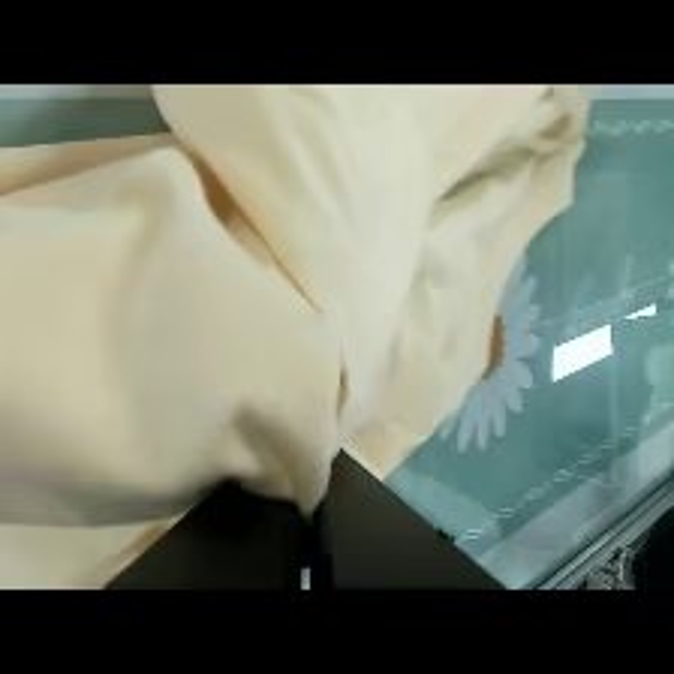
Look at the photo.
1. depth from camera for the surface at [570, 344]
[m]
0.48
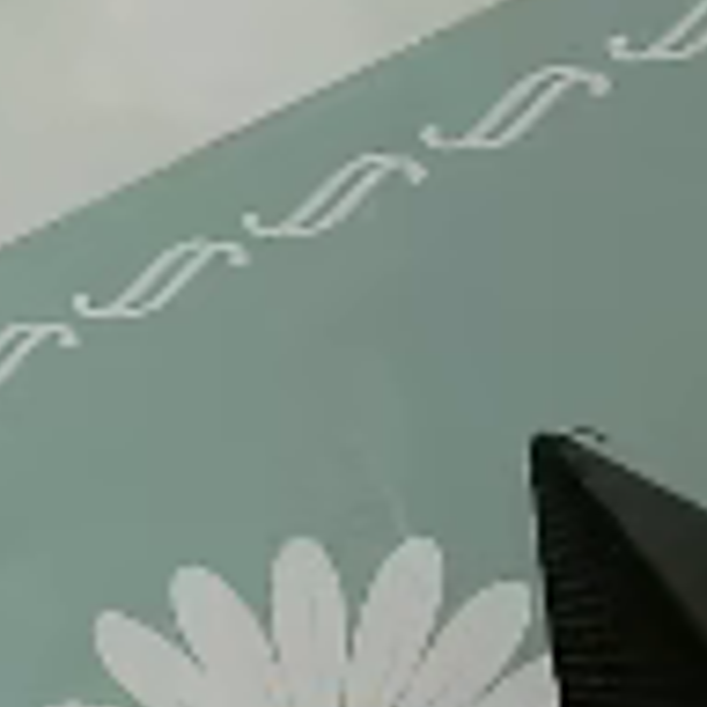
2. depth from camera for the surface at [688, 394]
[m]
0.33
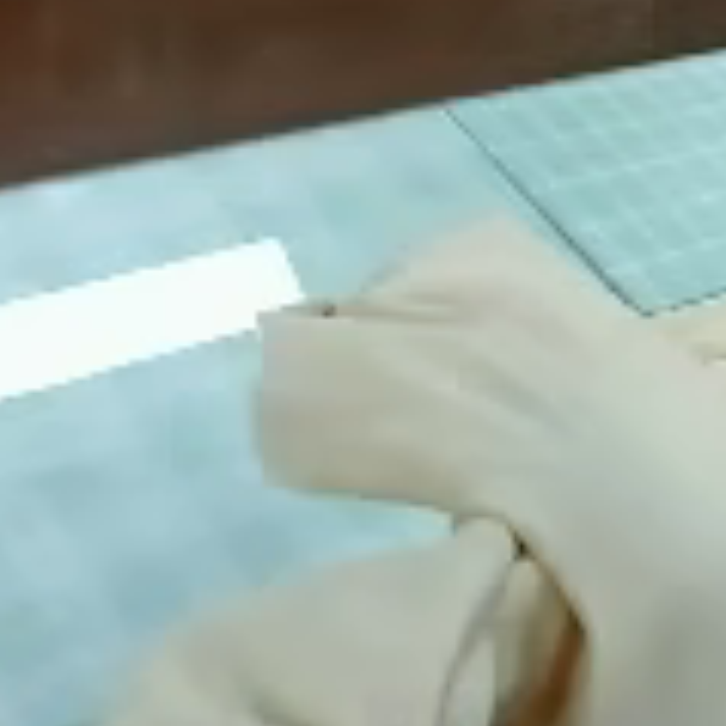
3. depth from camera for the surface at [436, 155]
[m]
1.16
